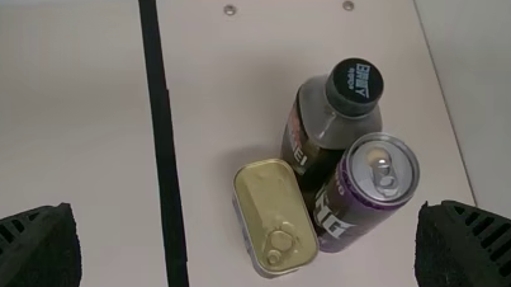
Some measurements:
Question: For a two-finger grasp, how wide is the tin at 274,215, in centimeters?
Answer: 5.8

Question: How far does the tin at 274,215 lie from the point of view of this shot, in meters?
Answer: 0.435

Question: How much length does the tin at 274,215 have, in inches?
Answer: 4.0

